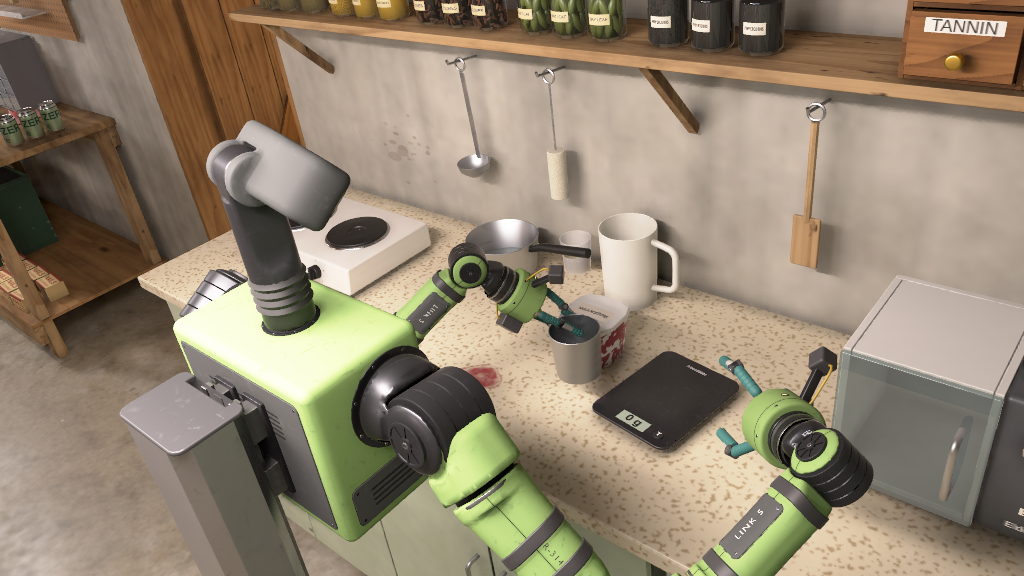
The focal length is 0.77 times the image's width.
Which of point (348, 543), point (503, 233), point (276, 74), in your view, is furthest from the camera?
point (276, 74)

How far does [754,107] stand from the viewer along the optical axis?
4.644 feet

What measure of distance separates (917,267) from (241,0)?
103.33 inches

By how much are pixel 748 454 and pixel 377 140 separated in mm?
1358

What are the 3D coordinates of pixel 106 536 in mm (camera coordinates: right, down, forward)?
(-1277, 783, 2508)

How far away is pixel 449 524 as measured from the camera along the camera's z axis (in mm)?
1650

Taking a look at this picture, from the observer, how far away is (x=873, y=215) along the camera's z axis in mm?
1368

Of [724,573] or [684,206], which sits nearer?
[724,573]

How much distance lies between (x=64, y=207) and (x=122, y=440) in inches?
79.37

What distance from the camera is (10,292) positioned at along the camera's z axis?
3428mm

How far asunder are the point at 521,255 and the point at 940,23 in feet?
3.190

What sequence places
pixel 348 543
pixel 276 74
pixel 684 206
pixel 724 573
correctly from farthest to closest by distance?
pixel 276 74 > pixel 348 543 > pixel 684 206 > pixel 724 573

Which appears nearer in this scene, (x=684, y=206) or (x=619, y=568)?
(x=619, y=568)

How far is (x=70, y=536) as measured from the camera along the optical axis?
2.527 m

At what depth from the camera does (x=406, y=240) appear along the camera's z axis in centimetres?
192.2

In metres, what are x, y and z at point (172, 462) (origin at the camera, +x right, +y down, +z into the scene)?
(-0.347, 0.178, 0.813)

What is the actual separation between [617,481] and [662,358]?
0.305 metres

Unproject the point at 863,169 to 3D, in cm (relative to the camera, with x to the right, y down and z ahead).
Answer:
(59.2, -20.0, 134.1)

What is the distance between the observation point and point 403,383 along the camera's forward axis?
85.3cm

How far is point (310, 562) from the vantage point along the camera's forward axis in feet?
7.618

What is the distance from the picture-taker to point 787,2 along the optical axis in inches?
50.78

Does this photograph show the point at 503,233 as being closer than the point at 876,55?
No

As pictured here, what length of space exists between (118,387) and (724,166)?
2.669m
